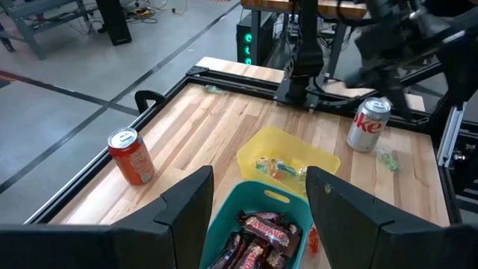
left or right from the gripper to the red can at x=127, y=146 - Left.
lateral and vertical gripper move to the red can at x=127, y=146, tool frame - Left by 22.3 cm, down by 11.7 cm.
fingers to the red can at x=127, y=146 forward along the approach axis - 32.1 cm.
